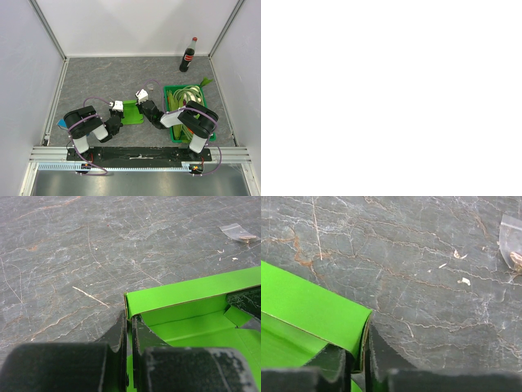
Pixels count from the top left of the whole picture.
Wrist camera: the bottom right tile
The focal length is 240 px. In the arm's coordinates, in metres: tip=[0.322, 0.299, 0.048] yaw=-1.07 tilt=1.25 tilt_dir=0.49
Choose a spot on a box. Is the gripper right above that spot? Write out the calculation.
Box: at (270, 299)
Spot straight below the gripper: (357, 324)
Gap right in the image ≈ -0.040 m
Gap up in the image ≈ 0.000 m
Image right, in the arm's axes = (cos(yaw), sin(yaw)) = (cos(-1.07), sin(-1.07)) = (0.480, -0.877)
Image up, in the arm's axes = (-sin(yaw), cos(yaw)) = (0.877, 0.480)
Move = gap right × image right + gap up × image up = -0.040 × (0.480, -0.877) + 0.000 × (0.877, 0.480) = (-0.019, 0.035) m
Goal = tip + move = (0.322, 0.299) + (-0.019, 0.035) = (0.303, 0.334) m
Length of the move = √((-0.019)² + 0.035²) = 0.040 m
Lined up (within 0.02 m)? 0.040 ≥ 0.02, so no
